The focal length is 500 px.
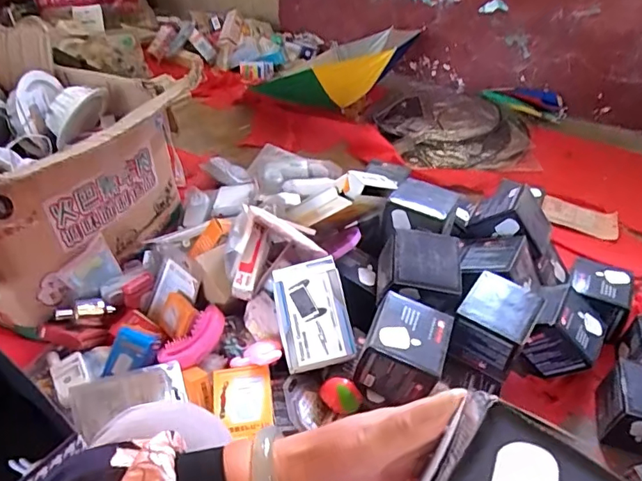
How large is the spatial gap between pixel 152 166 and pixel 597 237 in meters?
1.09

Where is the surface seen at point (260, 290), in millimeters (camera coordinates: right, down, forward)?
(-111, 92, 924)

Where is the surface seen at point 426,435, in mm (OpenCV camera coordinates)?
(59, 108, 280)

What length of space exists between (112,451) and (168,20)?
2216 millimetres

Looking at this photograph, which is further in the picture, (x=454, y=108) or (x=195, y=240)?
(x=454, y=108)

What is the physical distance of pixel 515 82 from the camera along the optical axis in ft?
5.63

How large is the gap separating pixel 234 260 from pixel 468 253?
451mm

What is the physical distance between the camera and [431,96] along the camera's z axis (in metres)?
1.89

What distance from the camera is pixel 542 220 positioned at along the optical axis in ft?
3.32

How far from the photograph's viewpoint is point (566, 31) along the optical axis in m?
1.55

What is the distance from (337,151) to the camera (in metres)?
1.56

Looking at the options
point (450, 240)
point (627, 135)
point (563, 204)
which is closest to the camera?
point (450, 240)

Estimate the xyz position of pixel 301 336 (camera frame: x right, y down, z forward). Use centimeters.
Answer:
(-3.2, 15.9, 83.1)

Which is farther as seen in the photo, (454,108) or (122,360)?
(454,108)

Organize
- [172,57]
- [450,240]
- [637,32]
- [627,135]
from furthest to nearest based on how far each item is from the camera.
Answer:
[172,57] → [627,135] → [637,32] → [450,240]

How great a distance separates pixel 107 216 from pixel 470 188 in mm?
948

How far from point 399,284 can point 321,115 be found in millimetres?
989

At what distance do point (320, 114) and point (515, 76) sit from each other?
671 mm

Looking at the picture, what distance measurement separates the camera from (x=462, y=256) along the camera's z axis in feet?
3.26

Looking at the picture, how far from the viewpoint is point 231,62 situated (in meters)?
1.98

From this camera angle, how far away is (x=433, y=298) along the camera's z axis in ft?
2.79

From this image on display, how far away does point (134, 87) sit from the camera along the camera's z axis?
1.15m

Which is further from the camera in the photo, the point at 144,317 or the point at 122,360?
the point at 144,317
